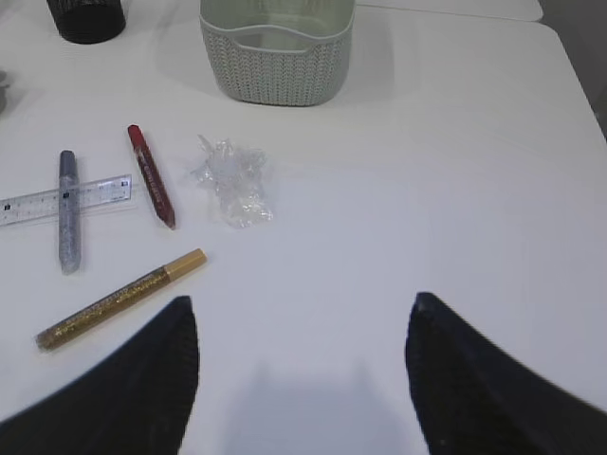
Is the grey glue at (66, 209) closer to the image's left edge than to its right edge?
=> yes
Judging by the camera image, is 'the gripper is not to the right of the gold glue at (118, 300)' false or true?
=> false
Sorting the image centre and the gold glue at (118, 300) by x descending, which comes first, the object or the centre?
=> the centre
